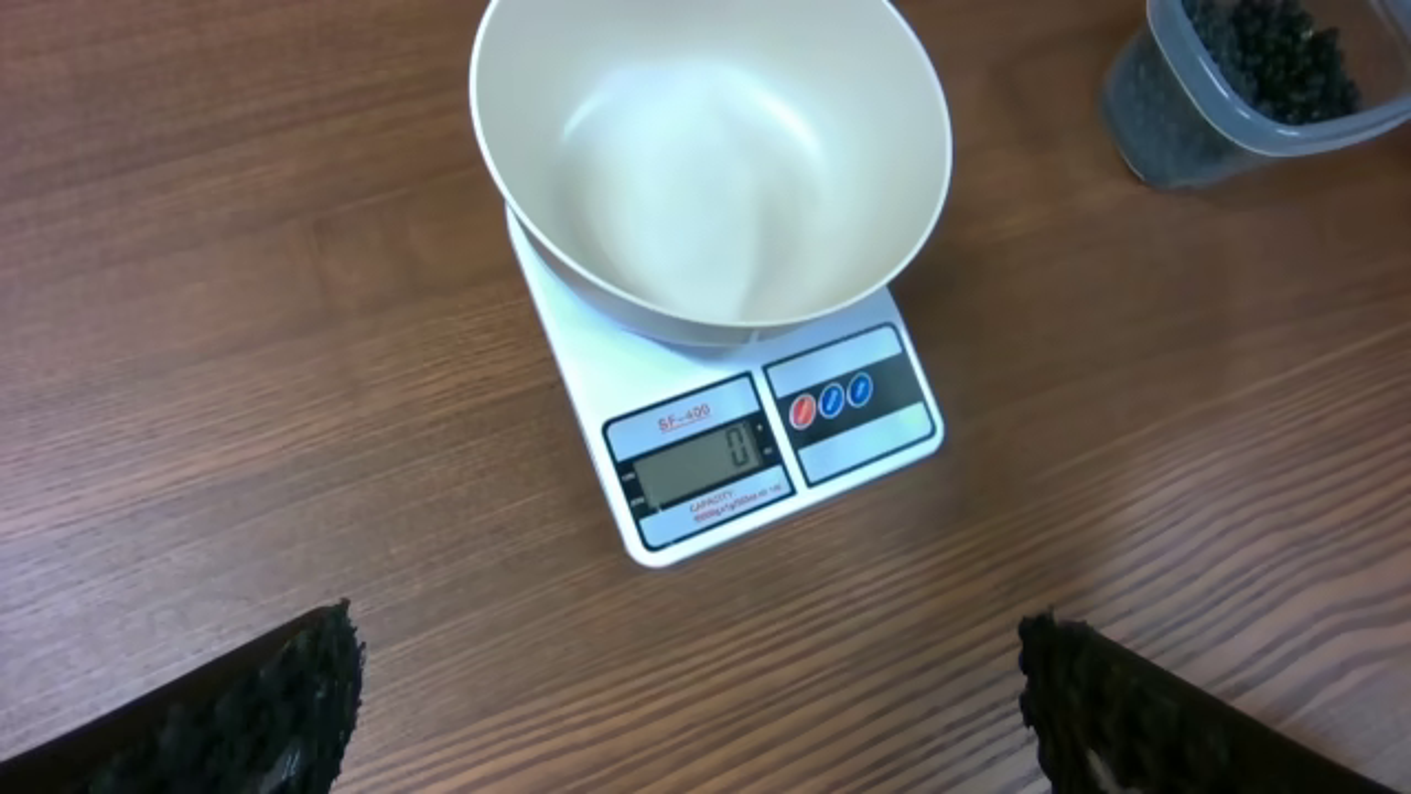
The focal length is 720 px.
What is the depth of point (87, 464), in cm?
26.7
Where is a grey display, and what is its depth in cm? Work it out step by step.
Position in the image: (717, 455)
Endpoints: (643, 486), (753, 441)
Span in the image = √((753 - 643)² + (486 - 441)²) = 119 px
Real span ≈ 4.9 cm
Depth = focal length · real span / span in the image = 720 · 4.9 / 119 = 29.6 cm
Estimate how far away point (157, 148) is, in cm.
30.5
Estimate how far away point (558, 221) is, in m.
0.281
